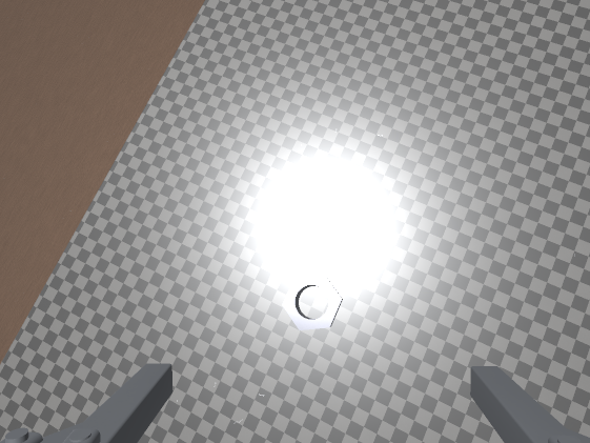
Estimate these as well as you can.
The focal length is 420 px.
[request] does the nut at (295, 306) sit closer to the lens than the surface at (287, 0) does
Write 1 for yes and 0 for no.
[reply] 1
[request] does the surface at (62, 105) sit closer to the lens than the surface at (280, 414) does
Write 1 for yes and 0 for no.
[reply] 0
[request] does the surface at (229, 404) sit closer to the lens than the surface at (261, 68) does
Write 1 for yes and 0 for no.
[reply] 1
